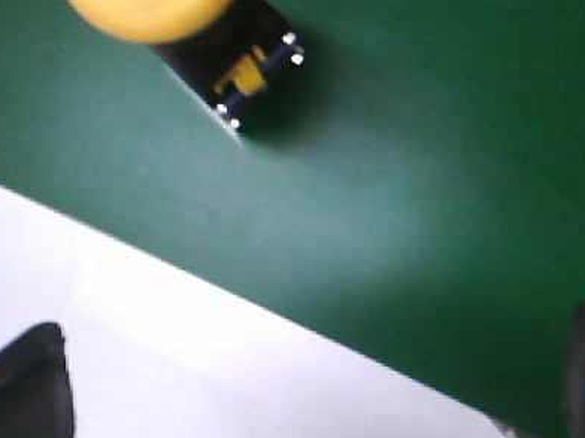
- depth to the spot at (558, 145): 0.199 meters.
- camera range gap the spot at (264, 371) over the spot at (479, 242): 0.070 meters.
- the spot at (400, 252) depth value: 0.202 meters.
